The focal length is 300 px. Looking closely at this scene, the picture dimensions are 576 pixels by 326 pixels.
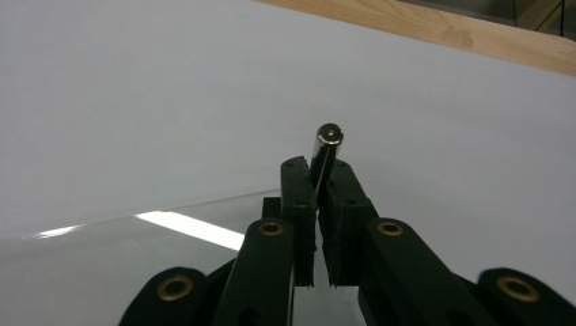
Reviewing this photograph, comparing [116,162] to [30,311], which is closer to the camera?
[30,311]

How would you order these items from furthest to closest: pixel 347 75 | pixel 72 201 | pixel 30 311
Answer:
pixel 347 75
pixel 72 201
pixel 30 311

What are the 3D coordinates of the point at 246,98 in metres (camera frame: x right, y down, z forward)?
(-0.023, -0.037, 0.168)

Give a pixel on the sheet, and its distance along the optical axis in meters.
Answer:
[136,270], 0.122 meters

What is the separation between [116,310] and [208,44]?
155 mm

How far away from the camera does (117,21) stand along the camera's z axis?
0.650 feet

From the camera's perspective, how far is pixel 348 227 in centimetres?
7.9

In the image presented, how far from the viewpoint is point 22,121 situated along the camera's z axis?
157mm

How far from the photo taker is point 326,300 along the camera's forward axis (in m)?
0.111

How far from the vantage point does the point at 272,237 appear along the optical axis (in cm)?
7.1

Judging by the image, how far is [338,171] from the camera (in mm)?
97

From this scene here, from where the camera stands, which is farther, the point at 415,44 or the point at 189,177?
the point at 415,44

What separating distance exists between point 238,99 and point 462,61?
145mm

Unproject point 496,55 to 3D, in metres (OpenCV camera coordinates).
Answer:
(0.158, -0.082, 0.221)

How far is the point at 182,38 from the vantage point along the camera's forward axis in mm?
191

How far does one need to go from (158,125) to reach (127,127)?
1.7cm

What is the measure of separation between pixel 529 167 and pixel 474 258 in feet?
0.207

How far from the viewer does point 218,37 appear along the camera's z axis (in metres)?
0.193
